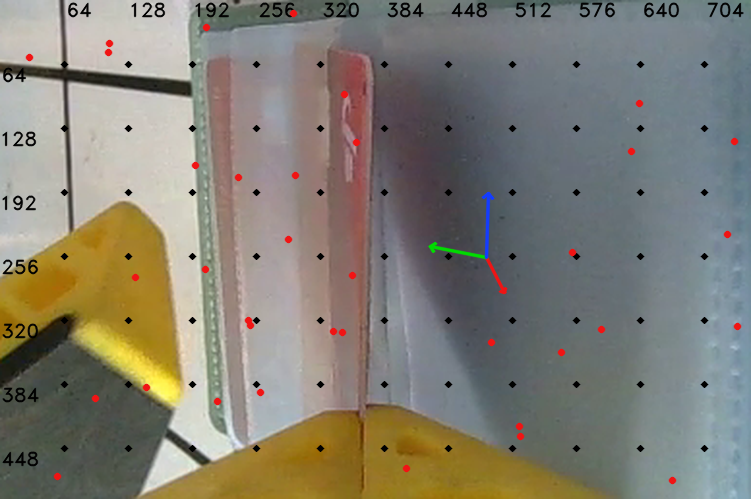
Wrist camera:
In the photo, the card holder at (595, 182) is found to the right of the gripper.
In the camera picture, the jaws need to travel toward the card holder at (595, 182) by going up.
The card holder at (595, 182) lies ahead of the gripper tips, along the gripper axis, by 2.7 cm.
